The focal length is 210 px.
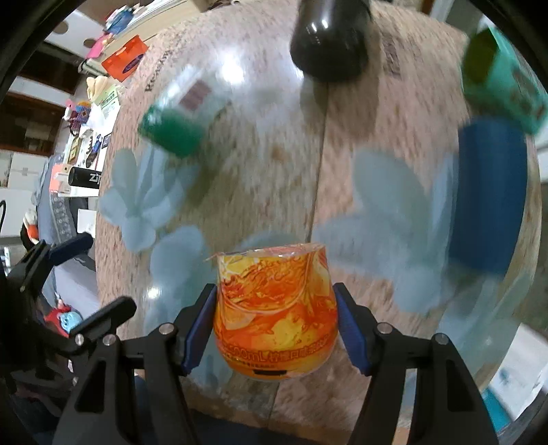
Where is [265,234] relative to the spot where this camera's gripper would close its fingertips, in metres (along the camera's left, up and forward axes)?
(0.010, 0.035, 0.049)

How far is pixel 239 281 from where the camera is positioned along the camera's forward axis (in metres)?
0.080

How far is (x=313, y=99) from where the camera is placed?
16.5 cm

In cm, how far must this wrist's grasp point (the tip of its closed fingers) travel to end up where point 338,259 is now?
6.4

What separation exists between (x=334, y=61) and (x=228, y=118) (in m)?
0.115

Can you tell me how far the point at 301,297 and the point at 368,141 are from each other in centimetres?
14.8

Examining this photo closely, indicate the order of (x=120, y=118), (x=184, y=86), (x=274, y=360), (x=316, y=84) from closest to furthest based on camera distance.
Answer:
(x=274, y=360) → (x=184, y=86) → (x=316, y=84) → (x=120, y=118)

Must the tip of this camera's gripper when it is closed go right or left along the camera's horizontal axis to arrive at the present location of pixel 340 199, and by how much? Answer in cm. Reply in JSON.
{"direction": "right", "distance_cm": 5.1}

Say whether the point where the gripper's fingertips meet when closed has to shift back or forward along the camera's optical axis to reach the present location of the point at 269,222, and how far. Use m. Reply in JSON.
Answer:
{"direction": "forward", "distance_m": 0.048}

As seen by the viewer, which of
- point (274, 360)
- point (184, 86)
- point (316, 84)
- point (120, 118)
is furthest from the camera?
point (120, 118)

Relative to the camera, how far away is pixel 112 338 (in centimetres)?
5.8

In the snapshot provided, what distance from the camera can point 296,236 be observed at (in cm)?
17.3

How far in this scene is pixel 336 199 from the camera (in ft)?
0.539

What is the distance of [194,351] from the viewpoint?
0.068 metres

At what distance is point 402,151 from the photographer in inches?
5.87

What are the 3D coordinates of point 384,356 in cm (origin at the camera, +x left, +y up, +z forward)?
(-3.7, -4.1, 5.5)

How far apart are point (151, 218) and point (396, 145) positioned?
259mm

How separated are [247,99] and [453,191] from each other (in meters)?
0.217

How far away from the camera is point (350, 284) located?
0.164 meters

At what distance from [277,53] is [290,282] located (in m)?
0.237

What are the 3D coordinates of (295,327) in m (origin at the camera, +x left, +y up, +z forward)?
(-0.007, -0.035, 0.073)

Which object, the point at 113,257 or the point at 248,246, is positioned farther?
the point at 113,257

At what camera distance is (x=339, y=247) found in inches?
6.50

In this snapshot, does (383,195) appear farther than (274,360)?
Yes

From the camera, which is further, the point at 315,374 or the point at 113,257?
the point at 113,257

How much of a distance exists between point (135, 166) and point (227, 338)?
0.247 m

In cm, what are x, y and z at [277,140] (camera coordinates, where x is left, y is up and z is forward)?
(-0.2, 8.2, 17.4)
